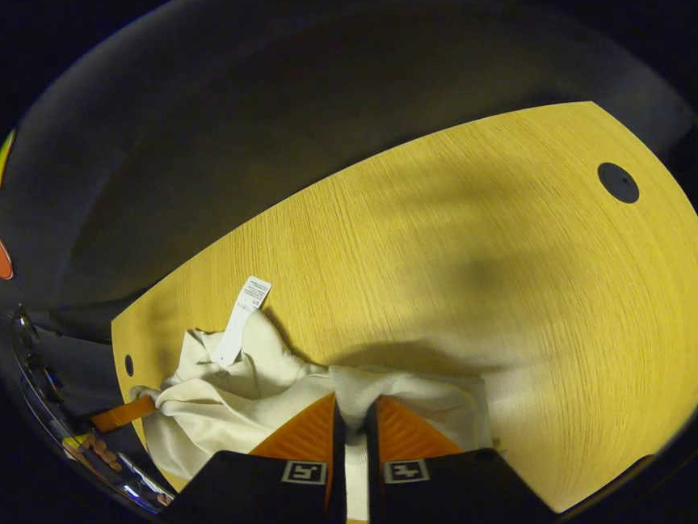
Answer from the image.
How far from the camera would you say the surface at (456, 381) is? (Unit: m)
The depth is 0.169 m.
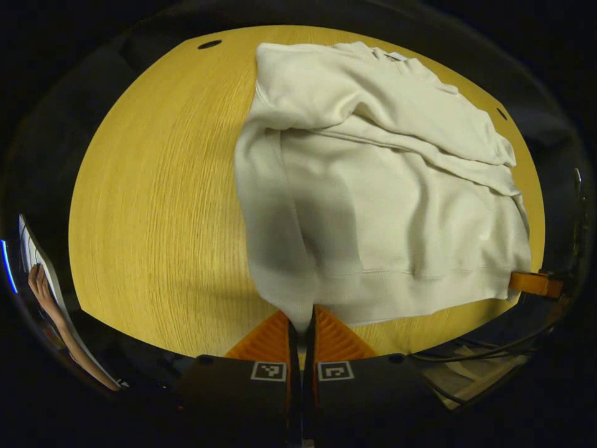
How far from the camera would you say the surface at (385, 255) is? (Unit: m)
The depth is 0.160 m.
